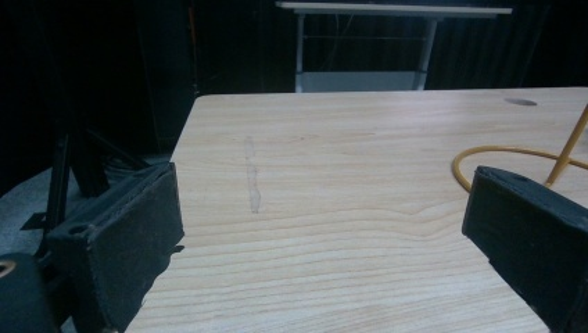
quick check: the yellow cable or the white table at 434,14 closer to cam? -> The yellow cable.
